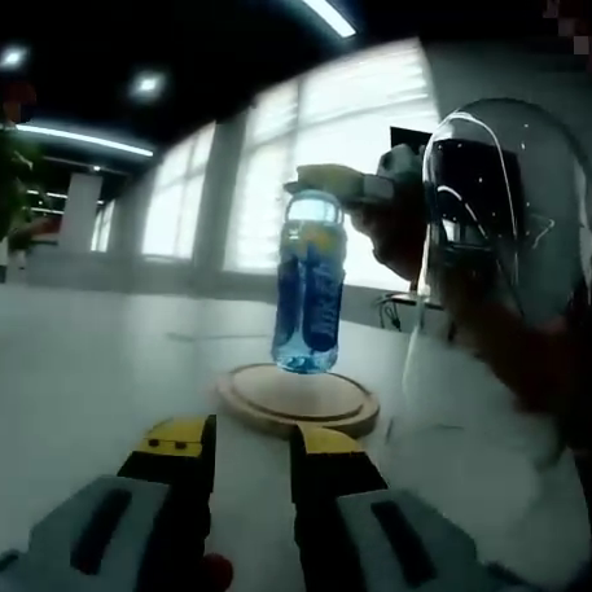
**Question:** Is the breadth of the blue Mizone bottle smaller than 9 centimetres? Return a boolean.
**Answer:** True

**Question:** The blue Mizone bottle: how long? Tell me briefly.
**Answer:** 17.6 centimetres.

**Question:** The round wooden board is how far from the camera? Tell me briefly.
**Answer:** Around 24.8 centimetres.

